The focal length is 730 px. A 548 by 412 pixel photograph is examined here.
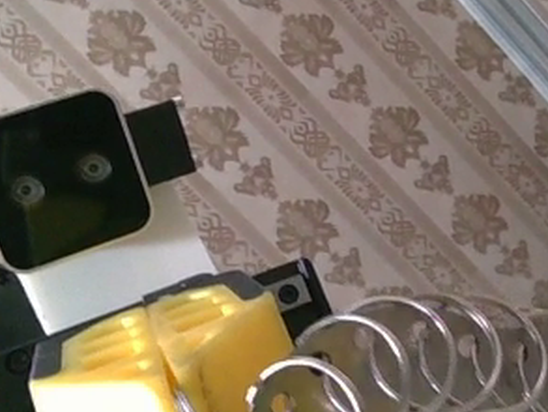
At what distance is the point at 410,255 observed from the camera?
797 millimetres

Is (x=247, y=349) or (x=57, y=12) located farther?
(x=57, y=12)

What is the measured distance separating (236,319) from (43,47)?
25.90 inches

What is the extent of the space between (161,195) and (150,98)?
0.562 meters

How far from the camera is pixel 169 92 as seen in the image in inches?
29.71

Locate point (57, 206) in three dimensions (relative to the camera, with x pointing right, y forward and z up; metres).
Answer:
(-0.058, 0.200, 0.000)

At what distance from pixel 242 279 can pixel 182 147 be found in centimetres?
5.3

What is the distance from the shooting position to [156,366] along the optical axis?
0.429 feet

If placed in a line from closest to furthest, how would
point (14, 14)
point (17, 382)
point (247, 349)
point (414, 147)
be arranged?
1. point (247, 349)
2. point (17, 382)
3. point (14, 14)
4. point (414, 147)

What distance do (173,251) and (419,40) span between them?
637 mm

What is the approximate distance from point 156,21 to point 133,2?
29mm

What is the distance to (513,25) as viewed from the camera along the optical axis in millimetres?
780

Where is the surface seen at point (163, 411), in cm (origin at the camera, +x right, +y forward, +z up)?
(-1.8, 12.1, -3.3)

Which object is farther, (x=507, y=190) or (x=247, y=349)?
(x=507, y=190)

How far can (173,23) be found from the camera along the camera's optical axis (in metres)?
0.752

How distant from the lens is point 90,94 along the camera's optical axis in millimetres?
200

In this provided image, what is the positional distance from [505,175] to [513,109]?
0.245 ft

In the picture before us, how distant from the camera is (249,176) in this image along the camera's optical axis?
0.770 meters

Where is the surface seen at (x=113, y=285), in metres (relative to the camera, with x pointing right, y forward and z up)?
(-0.044, 0.208, -0.022)

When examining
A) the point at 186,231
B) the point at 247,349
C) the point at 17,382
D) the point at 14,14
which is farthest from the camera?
the point at 14,14

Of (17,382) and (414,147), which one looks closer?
(17,382)

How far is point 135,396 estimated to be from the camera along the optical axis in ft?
0.407

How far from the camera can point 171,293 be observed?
0.611 ft
